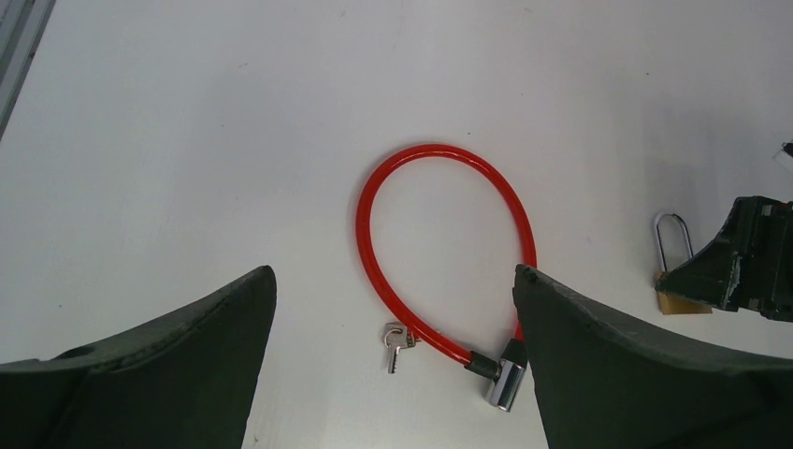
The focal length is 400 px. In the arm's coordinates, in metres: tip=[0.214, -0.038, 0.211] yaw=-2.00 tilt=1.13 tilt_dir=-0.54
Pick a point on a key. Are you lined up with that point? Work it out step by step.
Key: at (397, 339)
Where the gripper would land if lowered straight down: (341, 301)
Error right in the picture ~ 0.049 m
Error up in the picture ~ -0.032 m
Picture right, in the arm's axes = (cos(yaw), sin(yaw)) = (cos(-2.00), sin(-2.00)) = (-0.416, -0.909)
Picture up, in the arm's axes = (-sin(yaw), cos(yaw)) = (0.909, -0.416)
Move = error right * picture right + error up * picture up = 0.049 * (-0.416, -0.909) + (-0.032) * (0.909, -0.416) = (-0.049, -0.031) m
New position = tip + move = (0.214, -0.038) + (-0.049, -0.031) = (0.165, -0.069) m
Length of the move = sqrt((-0.049)**2 + (-0.031)**2) = 0.058 m
Lined up (within 0.02 m)? 0.058 >= 0.02, so no
